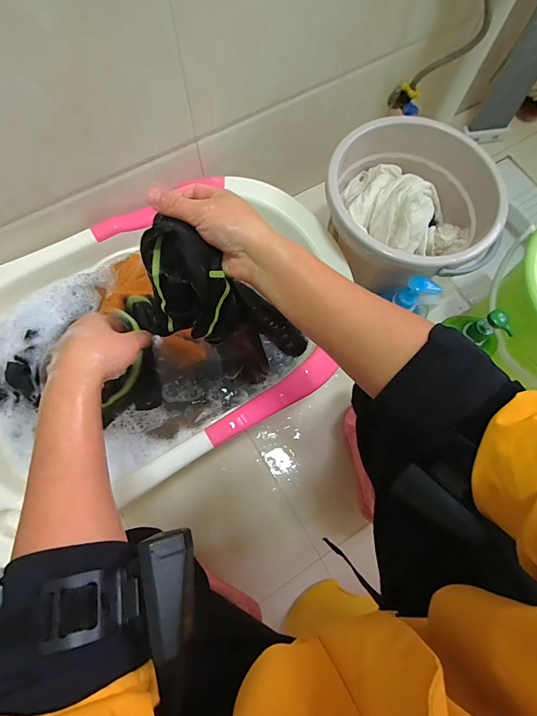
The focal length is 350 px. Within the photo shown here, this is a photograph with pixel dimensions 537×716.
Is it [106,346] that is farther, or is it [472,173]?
[472,173]

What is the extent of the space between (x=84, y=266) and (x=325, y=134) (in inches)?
23.34

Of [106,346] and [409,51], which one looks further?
[409,51]

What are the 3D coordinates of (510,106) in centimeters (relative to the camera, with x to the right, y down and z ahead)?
(61.0, -63.2, 88.7)

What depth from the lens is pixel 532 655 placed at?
0.171 meters

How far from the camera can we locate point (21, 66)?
1.365 feet

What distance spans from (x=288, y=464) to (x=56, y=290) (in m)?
0.584

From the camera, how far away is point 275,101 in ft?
2.159

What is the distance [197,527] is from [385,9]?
3.429 feet

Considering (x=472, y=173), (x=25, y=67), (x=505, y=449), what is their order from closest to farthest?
(x=505, y=449) < (x=25, y=67) < (x=472, y=173)

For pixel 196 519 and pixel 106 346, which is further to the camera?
pixel 196 519

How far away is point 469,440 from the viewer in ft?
0.808

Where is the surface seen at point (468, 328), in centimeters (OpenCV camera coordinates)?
(35.0, -5.1, 61.7)

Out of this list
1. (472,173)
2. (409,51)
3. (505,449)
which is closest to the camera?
(505,449)

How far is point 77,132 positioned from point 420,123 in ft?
1.893

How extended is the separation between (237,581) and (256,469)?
22.3cm

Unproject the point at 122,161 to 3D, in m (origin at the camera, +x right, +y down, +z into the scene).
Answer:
(-0.244, -0.328, 0.589)

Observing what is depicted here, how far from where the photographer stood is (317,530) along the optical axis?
2.355ft

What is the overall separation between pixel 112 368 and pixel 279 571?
0.608 metres

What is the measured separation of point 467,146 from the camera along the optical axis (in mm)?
619

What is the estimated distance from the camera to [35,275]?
66.3cm

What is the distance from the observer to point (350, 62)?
0.684 meters

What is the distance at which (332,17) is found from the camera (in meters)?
0.589
